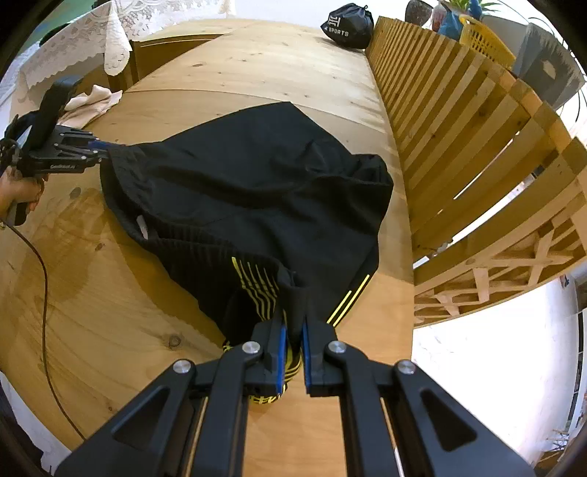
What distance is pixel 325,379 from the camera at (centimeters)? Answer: The depth is 6.5cm.
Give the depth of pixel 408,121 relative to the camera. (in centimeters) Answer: Roughly 36.7cm from the viewpoint.
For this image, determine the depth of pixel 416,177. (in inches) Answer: 12.6in, roughly.
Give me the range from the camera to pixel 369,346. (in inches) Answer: Somewhere near 8.2in.
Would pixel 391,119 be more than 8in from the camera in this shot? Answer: yes
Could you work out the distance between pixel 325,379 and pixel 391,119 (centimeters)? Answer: The distance is about 55.3cm.
